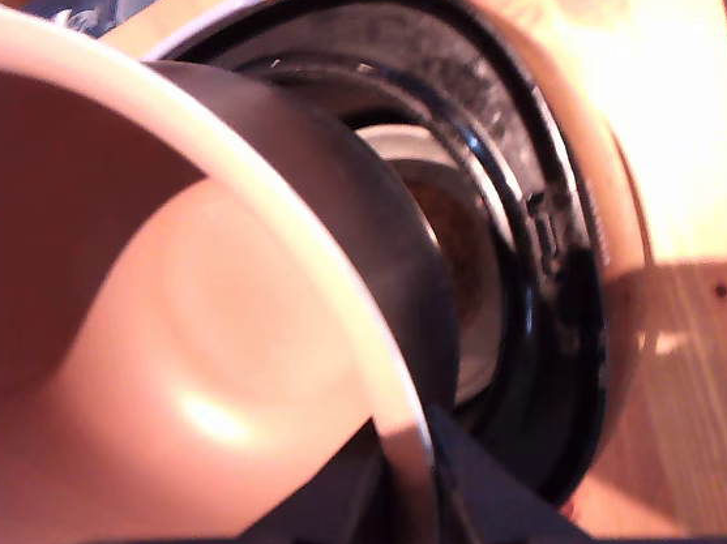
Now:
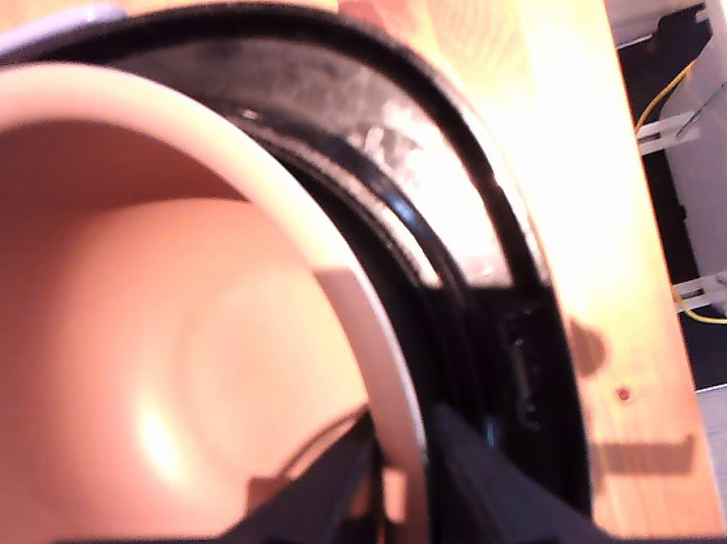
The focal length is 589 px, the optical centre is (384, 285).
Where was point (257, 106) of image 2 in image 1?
[351, 54]
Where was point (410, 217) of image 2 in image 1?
[461, 129]
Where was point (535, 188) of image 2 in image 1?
[630, 99]
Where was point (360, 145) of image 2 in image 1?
[424, 76]
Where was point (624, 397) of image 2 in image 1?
[721, 293]
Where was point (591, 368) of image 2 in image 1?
[687, 270]
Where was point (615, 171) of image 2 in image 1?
[711, 74]
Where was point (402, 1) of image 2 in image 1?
out of view
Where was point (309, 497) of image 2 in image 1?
on the gripper
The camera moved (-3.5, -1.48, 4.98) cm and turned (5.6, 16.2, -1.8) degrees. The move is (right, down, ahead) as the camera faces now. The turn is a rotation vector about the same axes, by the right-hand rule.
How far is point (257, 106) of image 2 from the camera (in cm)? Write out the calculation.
Same point in image 1: (351, 54)
Lens distortion: small
Corrected for the turn = (351, 54) rotated by (-5.6, -16.2, 1.8) degrees = (187, 104)
Parallax in x = 187 - 257 = -70 px
Pixels from centre = 187 - 384 = -197 px
Depth = (focal length * move right - pixels from centre * move ahead) / parallax = (589 * (-3.5) - (-197) * 4.98) / (-70) = (-2061.5 - (-981.06)) / (-70) = -1080.44 / (-70) = 15.4 cm
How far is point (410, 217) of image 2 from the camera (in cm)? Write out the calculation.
Same point in image 1: (461, 129)
Lens distortion: small
Corrected for the turn = (461, 129) rotated by (-5.6, -16.2, 1.8) degrees = (297, 189)
Parallax in x = 297 - 410 = -113 px
Pixels from centre = 297 - 384 = -87 px
Depth = (focal length * move right - pixels from centre * move ahead) / parallax = (589 * (-3.5) - (-87) * 4.98) / (-113) = (-2061.5 - (-433.26)) / (-113) = -1628.24 / (-113) = 14.4 cm
